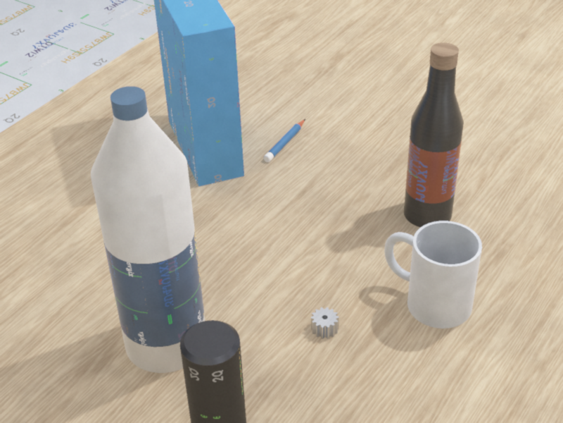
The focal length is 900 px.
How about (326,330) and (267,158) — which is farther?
(267,158)

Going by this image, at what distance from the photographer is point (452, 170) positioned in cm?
105.4

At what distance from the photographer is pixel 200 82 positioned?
1082 mm

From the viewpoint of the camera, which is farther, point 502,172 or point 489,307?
point 502,172

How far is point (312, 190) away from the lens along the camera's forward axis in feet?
3.824

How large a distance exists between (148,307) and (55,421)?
150 millimetres

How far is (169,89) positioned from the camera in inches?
48.09

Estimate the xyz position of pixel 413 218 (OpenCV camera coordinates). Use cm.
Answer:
(16.2, 0.8, 110.3)

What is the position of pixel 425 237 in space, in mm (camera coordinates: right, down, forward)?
(156, 29, 976)

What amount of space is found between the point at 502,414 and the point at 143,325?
1.197ft

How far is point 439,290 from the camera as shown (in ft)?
3.089

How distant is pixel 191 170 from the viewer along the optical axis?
1198 mm

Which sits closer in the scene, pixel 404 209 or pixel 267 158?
pixel 404 209

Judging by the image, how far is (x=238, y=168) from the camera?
118.0cm

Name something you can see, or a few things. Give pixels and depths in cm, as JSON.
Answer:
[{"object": "pen", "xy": [283, 142], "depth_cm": 123.3}, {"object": "box", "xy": [202, 86], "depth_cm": 108.6}, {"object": "bottle", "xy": [148, 233], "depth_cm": 81.6}]

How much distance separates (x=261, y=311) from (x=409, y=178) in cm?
24.4

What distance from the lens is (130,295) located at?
871 mm

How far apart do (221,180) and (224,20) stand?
0.725ft
